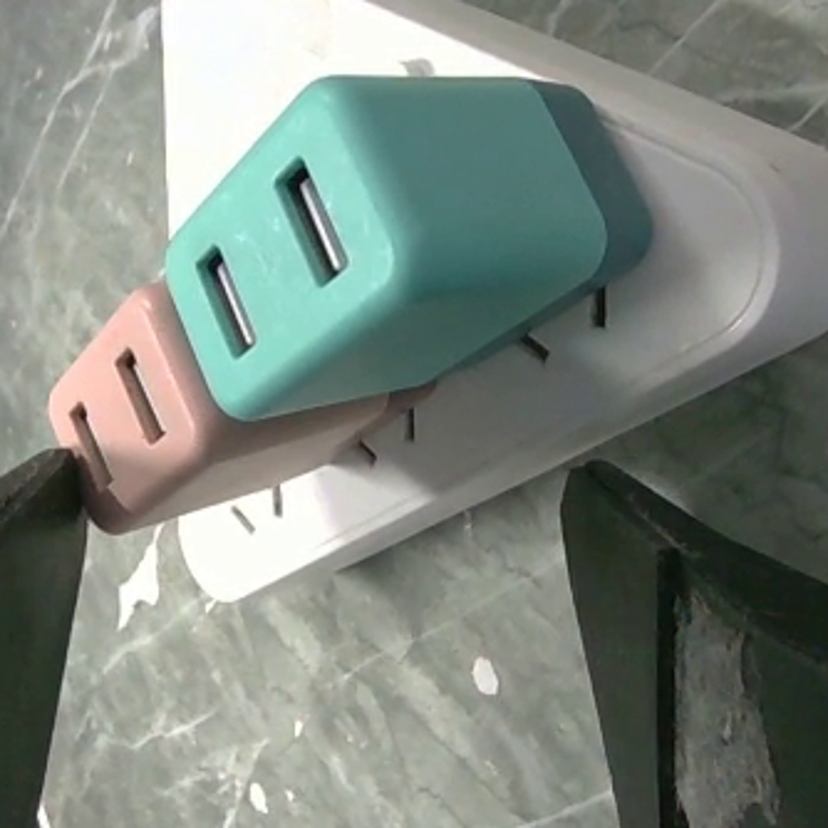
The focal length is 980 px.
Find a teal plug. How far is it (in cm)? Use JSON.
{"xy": [407, 219], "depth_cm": 9.1}
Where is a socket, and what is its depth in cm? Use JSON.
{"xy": [764, 229], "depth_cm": 10.2}
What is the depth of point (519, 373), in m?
0.132
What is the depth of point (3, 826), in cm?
10.9
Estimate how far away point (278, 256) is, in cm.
10.2
